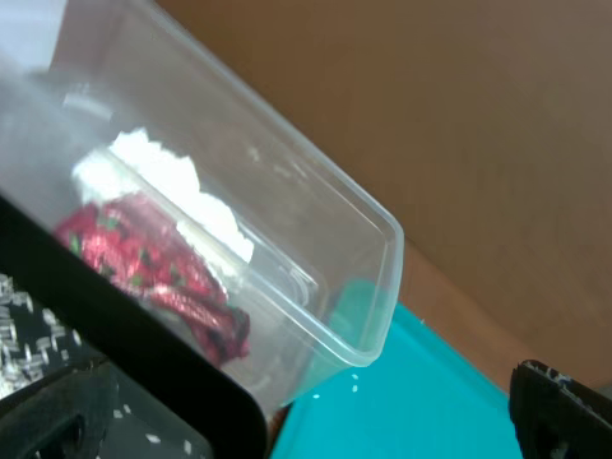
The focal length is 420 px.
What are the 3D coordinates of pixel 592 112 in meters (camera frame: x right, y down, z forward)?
(0.348, -0.142, 0.491)

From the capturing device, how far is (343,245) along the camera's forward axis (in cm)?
37.3

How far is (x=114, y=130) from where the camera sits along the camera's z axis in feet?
1.20

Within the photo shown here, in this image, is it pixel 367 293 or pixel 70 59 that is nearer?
pixel 367 293

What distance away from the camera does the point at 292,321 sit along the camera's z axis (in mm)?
202

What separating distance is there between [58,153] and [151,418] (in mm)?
160

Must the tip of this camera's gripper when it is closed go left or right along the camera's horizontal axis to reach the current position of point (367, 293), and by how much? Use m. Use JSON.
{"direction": "right", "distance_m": 0.043}

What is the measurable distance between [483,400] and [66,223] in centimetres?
43.6

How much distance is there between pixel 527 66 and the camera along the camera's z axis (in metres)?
0.50

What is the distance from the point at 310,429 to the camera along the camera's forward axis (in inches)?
11.21

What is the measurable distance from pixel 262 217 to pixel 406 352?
20.0 cm

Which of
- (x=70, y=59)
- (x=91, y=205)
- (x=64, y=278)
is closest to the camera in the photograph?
(x=64, y=278)

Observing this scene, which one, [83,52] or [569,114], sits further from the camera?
[569,114]

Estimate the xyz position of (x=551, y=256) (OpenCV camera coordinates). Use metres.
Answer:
(0.347, 0.039, 0.575)

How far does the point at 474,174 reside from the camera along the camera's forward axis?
1.853 feet

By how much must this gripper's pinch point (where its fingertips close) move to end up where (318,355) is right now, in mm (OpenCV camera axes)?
(5, 30, 116)

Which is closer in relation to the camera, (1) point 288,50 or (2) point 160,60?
(2) point 160,60

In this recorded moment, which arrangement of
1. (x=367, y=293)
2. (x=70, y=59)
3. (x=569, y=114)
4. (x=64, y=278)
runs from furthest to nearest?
(x=569, y=114) → (x=70, y=59) → (x=367, y=293) → (x=64, y=278)

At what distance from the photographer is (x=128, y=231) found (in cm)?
25.6

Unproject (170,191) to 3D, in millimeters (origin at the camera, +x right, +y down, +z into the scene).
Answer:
(-99, -27, 303)

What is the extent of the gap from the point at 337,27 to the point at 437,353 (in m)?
0.43

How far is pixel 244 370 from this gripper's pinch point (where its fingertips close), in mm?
171

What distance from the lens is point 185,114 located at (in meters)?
0.37

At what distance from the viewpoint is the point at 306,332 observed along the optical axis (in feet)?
0.66

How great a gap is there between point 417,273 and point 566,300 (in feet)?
0.75

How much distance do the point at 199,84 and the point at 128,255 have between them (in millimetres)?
171

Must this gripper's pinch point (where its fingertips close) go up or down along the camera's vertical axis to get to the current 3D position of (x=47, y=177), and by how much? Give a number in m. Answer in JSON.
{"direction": "up", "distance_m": 0.066}
